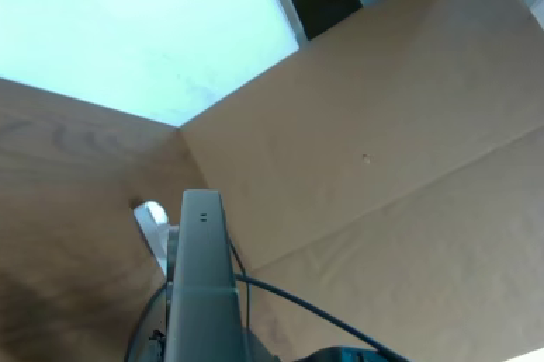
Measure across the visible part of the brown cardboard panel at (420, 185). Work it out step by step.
True size ≈ 80.7 cm
Edge pixels: (321, 35), (529, 350)
Size in the image = √((529 − 321)² + (350 − 35)²) = 377 px
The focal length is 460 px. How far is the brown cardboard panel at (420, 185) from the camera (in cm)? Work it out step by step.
Distance = focal length × true size / size in the image = 460 × 80.7 / 377 = 98.5 cm
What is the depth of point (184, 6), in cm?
67.6
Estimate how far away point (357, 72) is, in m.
1.030
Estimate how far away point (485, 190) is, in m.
0.946
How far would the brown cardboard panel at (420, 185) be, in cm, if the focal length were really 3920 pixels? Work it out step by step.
Distance = focal length × true size / size in the image = 3920 × 80.7 / 377 = 839.1 cm
